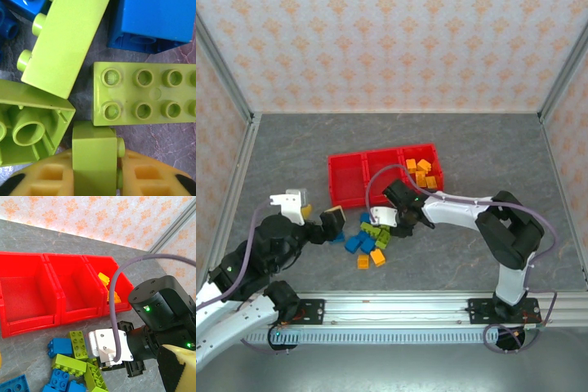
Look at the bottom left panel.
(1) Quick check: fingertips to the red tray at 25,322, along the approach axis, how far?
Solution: 186 millimetres.
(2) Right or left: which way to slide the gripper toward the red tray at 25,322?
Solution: Left.
